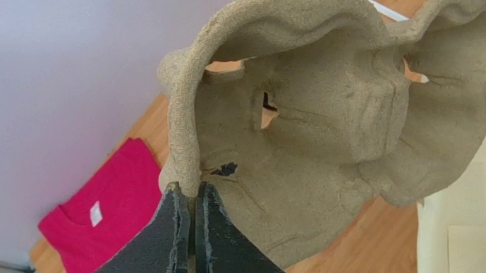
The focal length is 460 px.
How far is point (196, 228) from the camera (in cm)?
10.7
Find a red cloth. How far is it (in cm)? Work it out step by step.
Location: (104, 209)
Endpoints: (59, 255), (157, 164)
Apparent span = √((157 - 59)² + (255 - 164)²) = 134 px
True span ≈ 25.3 cm
Distance from the camera = focal length · true span / apparent span = 460 · 25.3 / 134 = 86.9 cm
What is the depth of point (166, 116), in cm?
86.0
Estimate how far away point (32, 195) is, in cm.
84.2
